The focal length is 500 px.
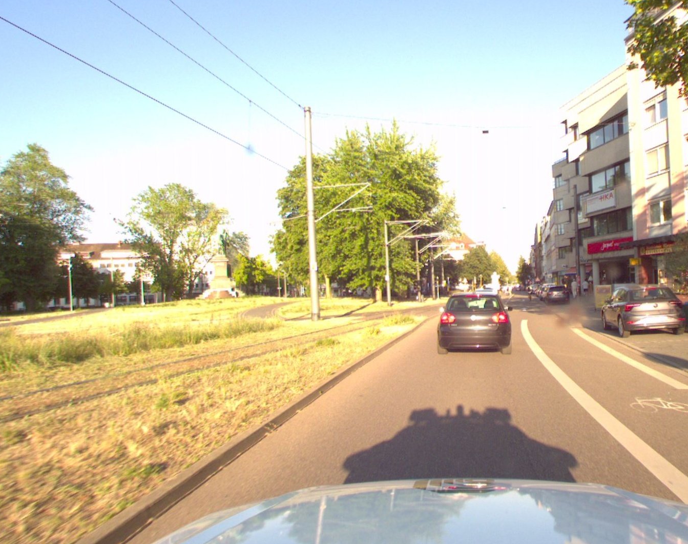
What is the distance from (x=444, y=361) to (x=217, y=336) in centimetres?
1031

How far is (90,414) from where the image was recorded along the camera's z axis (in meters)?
6.66

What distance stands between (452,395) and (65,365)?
953 centimetres

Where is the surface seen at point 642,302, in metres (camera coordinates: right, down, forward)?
(7.86, 0.77, 11.75)

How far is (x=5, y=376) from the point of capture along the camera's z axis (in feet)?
36.8

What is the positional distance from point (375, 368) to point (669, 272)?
1029cm

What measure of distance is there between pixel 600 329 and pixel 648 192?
16.5 metres

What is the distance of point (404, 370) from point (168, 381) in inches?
159

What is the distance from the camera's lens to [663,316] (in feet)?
39.0

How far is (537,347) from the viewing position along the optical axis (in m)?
11.6

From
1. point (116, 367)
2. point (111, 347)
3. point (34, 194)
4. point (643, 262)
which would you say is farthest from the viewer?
point (34, 194)

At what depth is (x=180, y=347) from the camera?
50.3 feet

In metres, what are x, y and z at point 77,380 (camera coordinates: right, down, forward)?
(-4.73, 2.01, 10.38)

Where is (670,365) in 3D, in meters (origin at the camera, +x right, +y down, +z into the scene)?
(6.09, 1.73, 8.18)

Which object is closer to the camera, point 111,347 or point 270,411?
point 270,411

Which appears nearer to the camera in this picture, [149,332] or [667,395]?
[667,395]

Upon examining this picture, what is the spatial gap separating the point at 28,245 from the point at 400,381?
70953mm

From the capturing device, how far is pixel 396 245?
142ft

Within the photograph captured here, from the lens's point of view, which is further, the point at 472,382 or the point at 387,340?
the point at 387,340

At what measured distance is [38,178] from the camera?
68799mm

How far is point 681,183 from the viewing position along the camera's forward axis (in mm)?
24136

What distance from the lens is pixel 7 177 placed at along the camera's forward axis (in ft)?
236

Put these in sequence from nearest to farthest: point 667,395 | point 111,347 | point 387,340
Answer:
1. point 667,395
2. point 387,340
3. point 111,347
